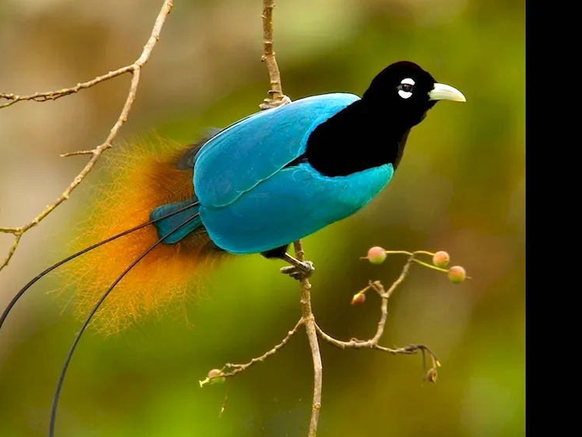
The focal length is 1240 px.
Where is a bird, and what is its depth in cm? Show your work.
Position in the image: (243, 193)
Edges: (62, 283), (450, 86)
Size in the image = √((450 - 62)² + (283 - 86)²) = 435 px
Physical size ≈ 29.0 cm
Distance = focal length × physical size / size in the image = 1240 × 29.0 / 435 = 82.7 cm
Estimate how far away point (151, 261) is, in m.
0.862
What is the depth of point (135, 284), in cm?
86.7
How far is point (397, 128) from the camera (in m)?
0.806
